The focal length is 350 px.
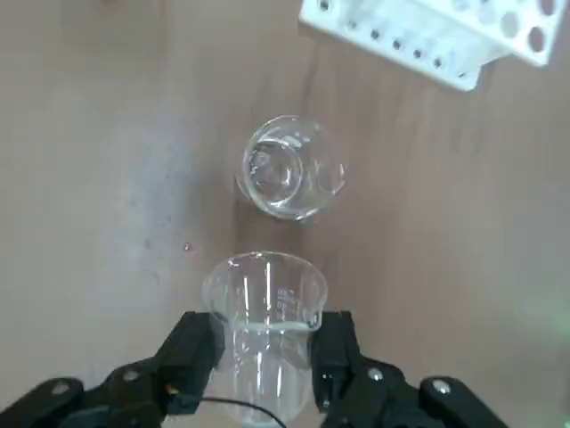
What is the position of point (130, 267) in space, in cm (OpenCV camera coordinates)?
(-15.1, 4.8, 32.9)

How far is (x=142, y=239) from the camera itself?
0.330 m

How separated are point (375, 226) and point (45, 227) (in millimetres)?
328

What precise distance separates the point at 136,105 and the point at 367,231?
0.881ft

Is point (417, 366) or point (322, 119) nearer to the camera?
point (322, 119)

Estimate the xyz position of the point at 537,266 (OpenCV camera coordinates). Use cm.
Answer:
(33.4, 6.5, 45.6)

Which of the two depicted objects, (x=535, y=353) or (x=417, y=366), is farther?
(x=535, y=353)

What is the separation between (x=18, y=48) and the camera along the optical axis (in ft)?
0.956

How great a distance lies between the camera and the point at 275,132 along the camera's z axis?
0.346m

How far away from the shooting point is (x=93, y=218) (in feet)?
1.041

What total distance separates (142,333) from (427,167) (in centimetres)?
35.8

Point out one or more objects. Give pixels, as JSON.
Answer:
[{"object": "wider clear glass cup", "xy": [290, 168]}, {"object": "beaker", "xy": [263, 308]}]

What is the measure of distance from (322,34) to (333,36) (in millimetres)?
12

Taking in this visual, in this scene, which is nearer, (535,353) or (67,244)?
(67,244)

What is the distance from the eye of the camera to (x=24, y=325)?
0.311 metres

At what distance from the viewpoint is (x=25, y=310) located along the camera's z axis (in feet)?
1.018

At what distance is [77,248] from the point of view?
316 millimetres

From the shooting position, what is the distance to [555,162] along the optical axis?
0.447 metres
